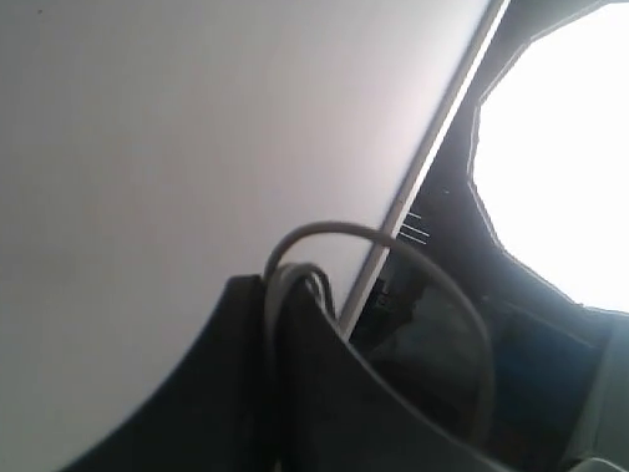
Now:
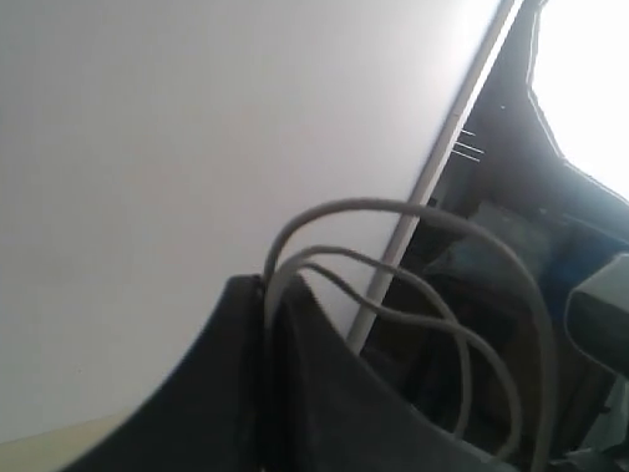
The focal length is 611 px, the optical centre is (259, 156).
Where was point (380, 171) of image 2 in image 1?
[326, 253]
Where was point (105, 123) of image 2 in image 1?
[52, 197]
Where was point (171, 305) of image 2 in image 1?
[105, 388]
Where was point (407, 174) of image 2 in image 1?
[353, 257]
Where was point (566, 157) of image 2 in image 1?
[503, 245]
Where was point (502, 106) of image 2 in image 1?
[446, 191]
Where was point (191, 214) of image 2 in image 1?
[133, 292]
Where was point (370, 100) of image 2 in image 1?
[319, 183]
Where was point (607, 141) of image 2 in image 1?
[542, 233]
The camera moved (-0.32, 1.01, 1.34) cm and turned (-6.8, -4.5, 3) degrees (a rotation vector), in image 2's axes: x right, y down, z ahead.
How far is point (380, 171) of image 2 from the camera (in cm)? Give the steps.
Match in image 1: (326, 253)
Lens distortion: small
With the camera's turn undone = (326, 253) rotated by (6.8, 4.5, -3) degrees = (377, 176)
Shift in y = 176 - 171 = 5 px, too small to triangulate
Depth by eye ≈ 126.3 cm
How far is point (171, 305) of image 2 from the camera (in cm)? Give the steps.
Match in image 1: (105, 388)
Lens distortion: small
With the camera's turn undone = (105, 388) rotated by (6.8, 4.5, -3) degrees = (170, 311)
Shift in y = 311 - 305 = 6 px, too small to triangulate
Depth by eye ≈ 86.1 cm
